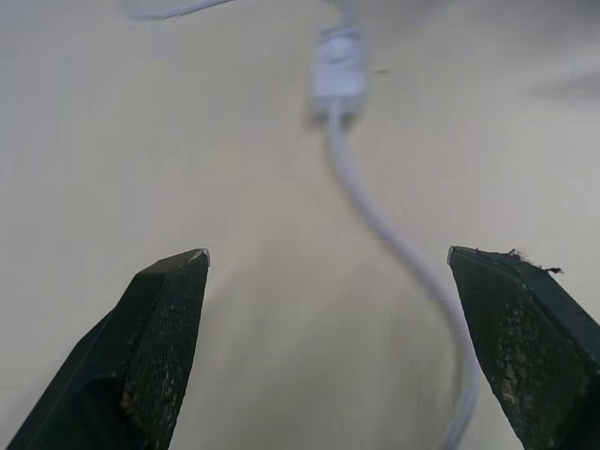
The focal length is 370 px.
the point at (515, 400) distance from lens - 7.3 centimeters
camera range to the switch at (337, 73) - 21.9 centimeters
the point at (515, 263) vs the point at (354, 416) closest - the point at (515, 263)
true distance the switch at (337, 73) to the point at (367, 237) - 11.4 centimeters
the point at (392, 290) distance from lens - 14.5 centimeters
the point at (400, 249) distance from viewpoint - 15.5 centimeters
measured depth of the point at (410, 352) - 13.1 centimeters
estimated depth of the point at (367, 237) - 15.9 centimeters
